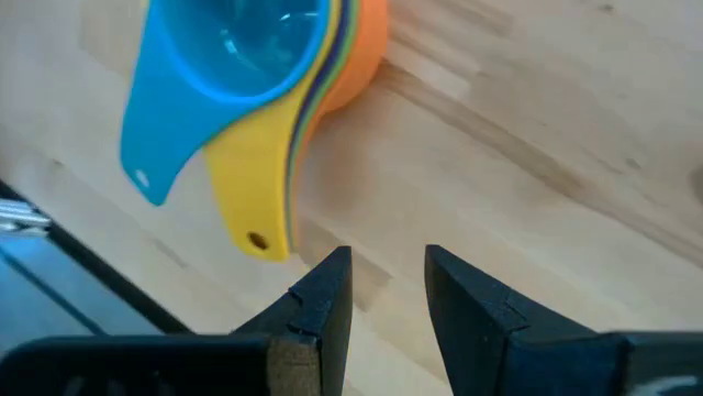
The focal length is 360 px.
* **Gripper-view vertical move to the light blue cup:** up
